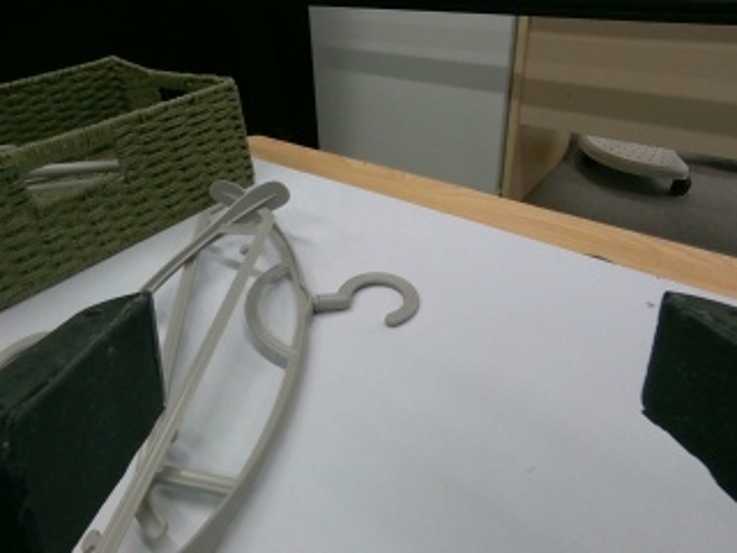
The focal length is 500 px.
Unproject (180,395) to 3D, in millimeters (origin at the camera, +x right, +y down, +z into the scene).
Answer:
(-117, 74, 308)

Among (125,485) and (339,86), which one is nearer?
(125,485)

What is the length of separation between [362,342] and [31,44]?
1.052 metres

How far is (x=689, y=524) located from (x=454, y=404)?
13.0 centimetres

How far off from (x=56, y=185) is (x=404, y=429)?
364mm

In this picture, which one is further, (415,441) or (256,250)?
(256,250)

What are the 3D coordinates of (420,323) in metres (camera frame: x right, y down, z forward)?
(0.038, 0.035, 0.376)

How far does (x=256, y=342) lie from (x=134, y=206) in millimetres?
215

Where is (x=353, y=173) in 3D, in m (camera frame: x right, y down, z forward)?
(-0.019, -0.129, 0.633)

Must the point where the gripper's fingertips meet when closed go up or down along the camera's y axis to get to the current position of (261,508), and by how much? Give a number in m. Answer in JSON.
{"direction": "down", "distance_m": 0.117}

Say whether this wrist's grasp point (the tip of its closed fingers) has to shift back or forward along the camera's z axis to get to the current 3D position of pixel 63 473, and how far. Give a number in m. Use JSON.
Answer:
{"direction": "back", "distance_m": 0.049}

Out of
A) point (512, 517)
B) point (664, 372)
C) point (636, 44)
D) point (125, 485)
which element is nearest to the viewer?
point (664, 372)

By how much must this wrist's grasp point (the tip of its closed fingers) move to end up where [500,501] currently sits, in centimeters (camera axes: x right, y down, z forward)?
(6.3, 11.1, 15.0)

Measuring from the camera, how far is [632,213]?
165.3 cm

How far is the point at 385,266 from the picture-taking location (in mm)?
438

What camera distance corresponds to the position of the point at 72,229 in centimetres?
43.8

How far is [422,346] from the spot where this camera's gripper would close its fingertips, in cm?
25.0

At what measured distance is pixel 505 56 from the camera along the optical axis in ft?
4.614

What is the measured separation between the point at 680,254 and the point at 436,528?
362 millimetres

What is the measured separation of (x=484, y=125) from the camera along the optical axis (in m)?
1.539

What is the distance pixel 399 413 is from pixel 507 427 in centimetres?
6.5

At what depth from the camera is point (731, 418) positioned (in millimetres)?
77

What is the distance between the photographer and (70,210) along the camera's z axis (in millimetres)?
432

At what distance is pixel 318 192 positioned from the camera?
1.835 ft

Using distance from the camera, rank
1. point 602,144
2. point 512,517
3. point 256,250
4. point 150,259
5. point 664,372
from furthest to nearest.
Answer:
1. point 602,144
2. point 150,259
3. point 256,250
4. point 512,517
5. point 664,372

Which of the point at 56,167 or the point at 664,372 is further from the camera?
the point at 56,167

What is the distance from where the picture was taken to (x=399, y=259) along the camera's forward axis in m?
0.446
